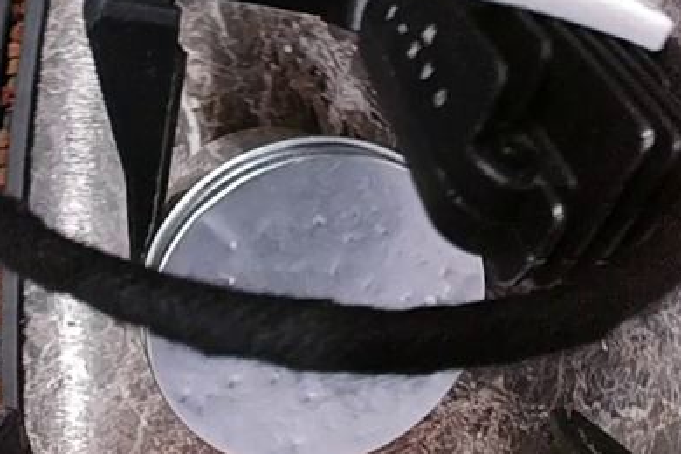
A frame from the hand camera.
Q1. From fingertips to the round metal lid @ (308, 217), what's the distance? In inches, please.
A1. 2.0

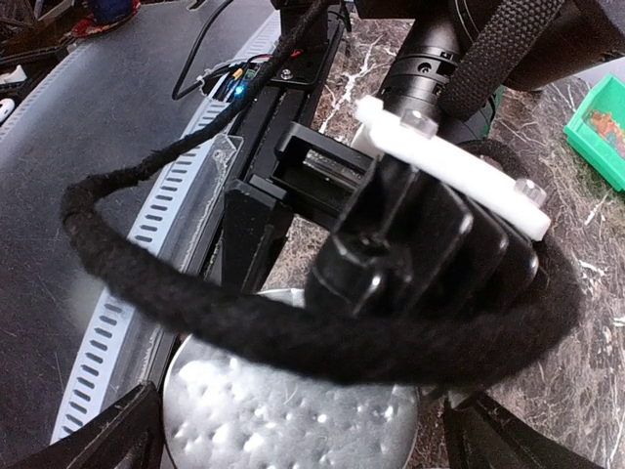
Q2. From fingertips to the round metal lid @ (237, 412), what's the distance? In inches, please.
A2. 0.8

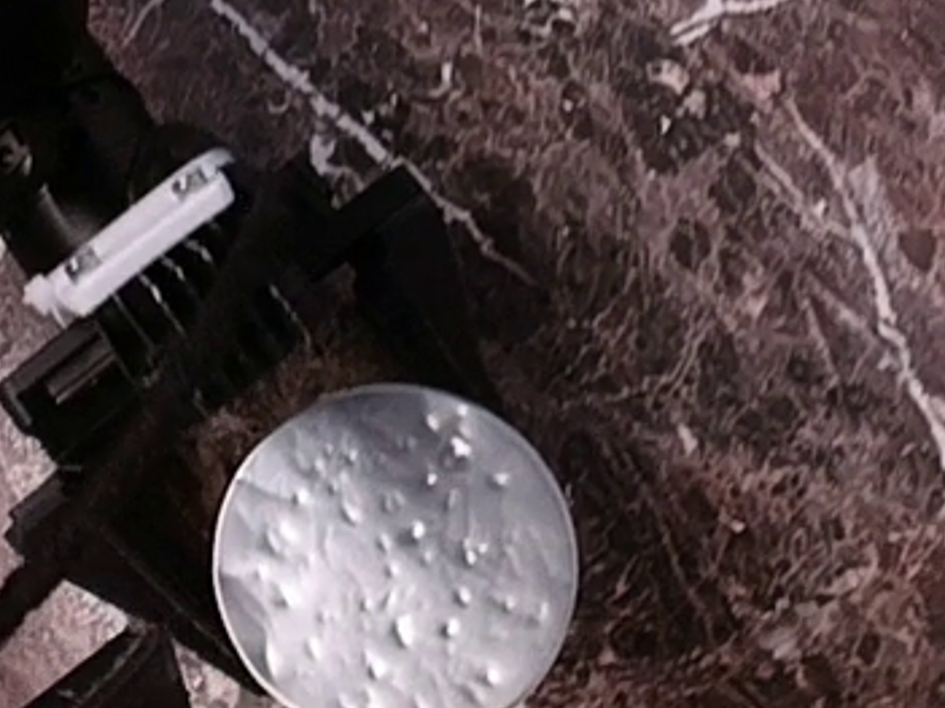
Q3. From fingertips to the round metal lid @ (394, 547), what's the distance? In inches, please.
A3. 4.3

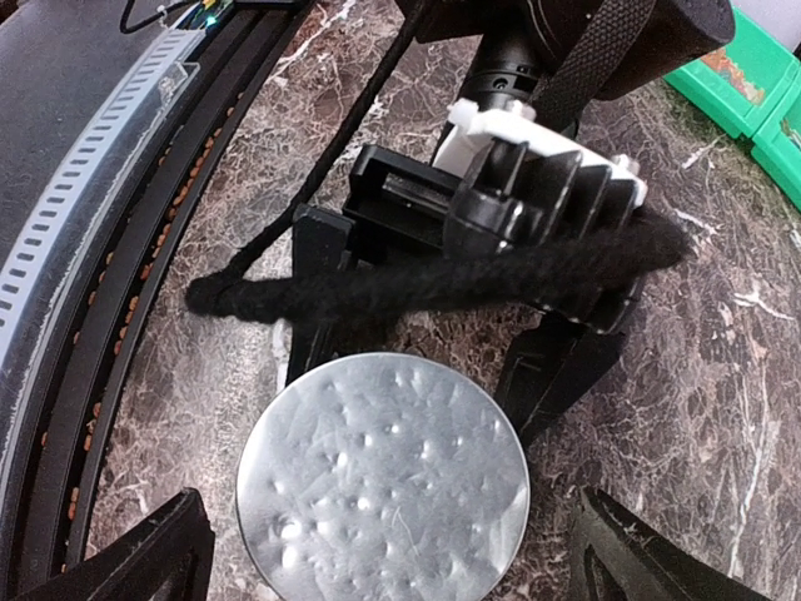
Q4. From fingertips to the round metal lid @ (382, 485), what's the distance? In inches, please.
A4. 0.6

